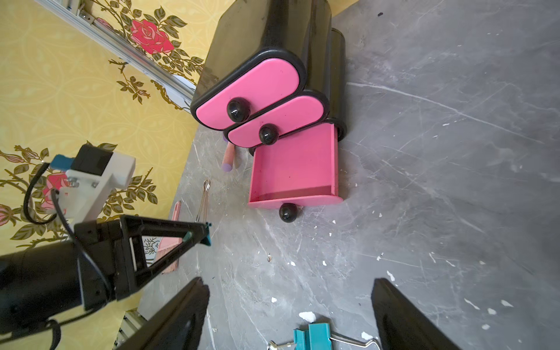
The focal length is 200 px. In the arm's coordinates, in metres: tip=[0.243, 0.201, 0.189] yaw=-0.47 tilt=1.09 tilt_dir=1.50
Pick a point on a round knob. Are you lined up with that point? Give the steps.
Round knob: at (238, 106)
Spot straight below the gripper: (385, 290)
Gap right in the picture ≈ -0.096 m
Gap up in the picture ≈ 0.193 m
Picture right, in the arm's axes = (cos(yaw), sin(yaw)) = (cos(-0.47), sin(-0.47)) = (0.892, -0.453)
Picture up, in the arm's axes = (-sin(yaw), cos(yaw)) = (0.453, 0.892)
Move = gap right * picture right + gap up * picture up = -0.096 * (0.892, -0.453) + 0.193 * (0.453, 0.892) = (0.002, 0.216) m
Target = tip + move = (0.243, 0.201) + (0.002, 0.216) = (0.245, 0.417) m
Length of the move = sqrt(0.002^2 + 0.216^2) = 0.216 m
Lined up (within 0.02 m)? 0.216 >= 0.02, so no
